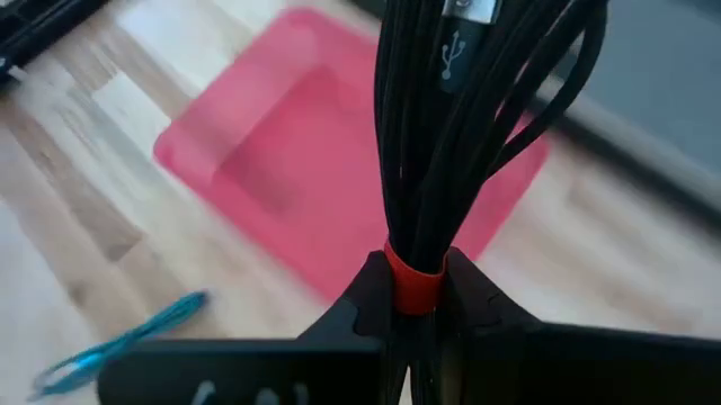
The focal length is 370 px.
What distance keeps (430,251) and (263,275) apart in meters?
0.27

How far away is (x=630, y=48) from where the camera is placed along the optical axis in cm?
37.2

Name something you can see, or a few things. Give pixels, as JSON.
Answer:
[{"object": "red tie", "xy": [416, 286]}]

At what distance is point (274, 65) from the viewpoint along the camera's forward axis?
41.0 cm

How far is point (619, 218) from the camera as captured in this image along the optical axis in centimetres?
31.3

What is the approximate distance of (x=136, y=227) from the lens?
35.5 centimetres

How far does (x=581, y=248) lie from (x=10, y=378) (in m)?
0.51

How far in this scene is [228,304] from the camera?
32.0cm

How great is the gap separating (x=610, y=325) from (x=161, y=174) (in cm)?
43.3

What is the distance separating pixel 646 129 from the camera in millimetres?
339

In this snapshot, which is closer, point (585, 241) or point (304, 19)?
point (585, 241)

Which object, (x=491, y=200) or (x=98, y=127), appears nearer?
(x=491, y=200)

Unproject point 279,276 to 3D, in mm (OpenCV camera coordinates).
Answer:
(-74, 65, 324)

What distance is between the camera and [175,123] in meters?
0.40

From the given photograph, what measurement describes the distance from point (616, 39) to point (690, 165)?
0.15 m

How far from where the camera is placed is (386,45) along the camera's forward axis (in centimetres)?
8.5

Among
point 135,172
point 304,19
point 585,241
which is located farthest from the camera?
point 304,19

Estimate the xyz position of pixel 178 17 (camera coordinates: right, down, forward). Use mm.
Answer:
(-232, -236, 453)
